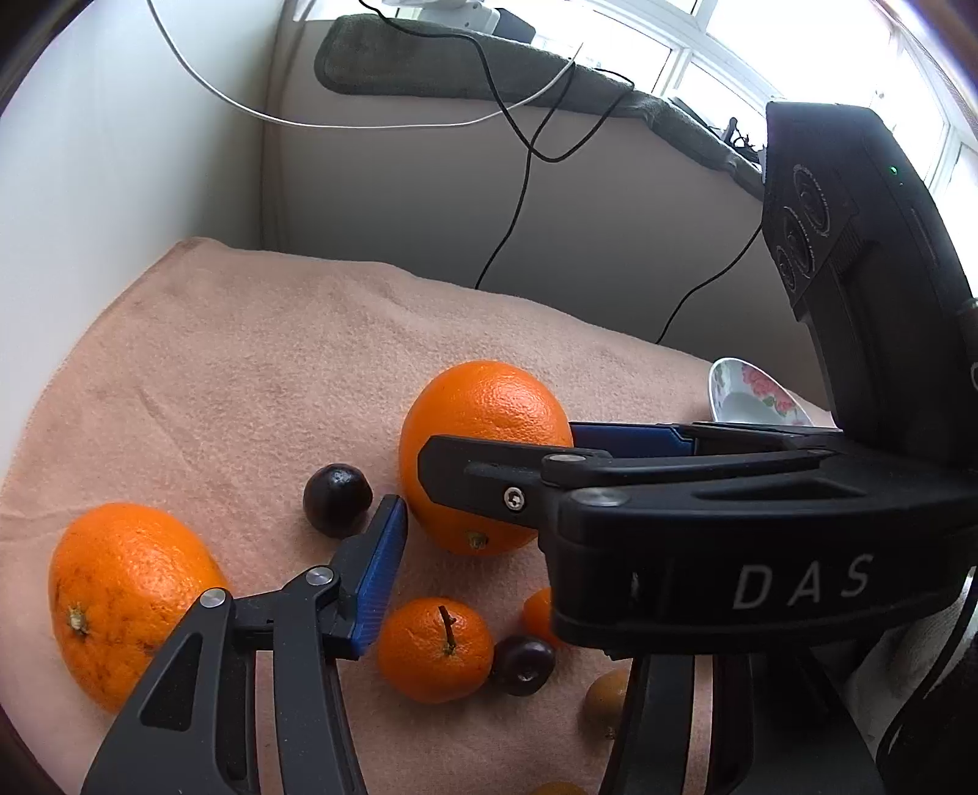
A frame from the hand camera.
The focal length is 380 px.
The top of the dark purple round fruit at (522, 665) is 0.02 metres above the bed.
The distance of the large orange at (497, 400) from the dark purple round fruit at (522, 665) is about 0.09 metres.
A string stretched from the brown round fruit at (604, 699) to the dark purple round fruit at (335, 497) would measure 0.12 metres.
